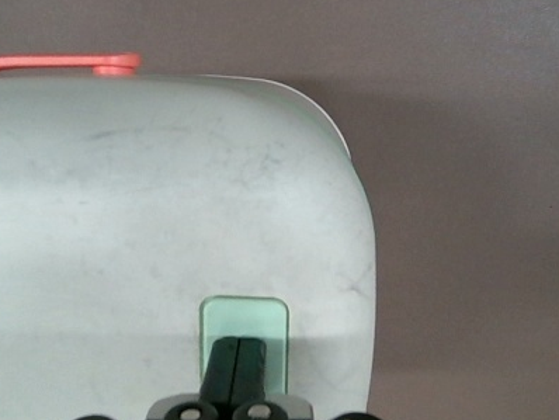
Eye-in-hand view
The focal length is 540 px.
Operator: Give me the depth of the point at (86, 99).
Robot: 15.1 centimetres
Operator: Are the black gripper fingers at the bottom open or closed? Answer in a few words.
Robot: Closed together
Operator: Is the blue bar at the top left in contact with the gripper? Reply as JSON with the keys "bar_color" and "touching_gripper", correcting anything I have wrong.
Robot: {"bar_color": "red, not blue", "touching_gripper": false}
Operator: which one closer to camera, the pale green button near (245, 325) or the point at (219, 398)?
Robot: the point at (219, 398)
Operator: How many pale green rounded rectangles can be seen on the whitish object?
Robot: There is one pale green rounded rectangle.
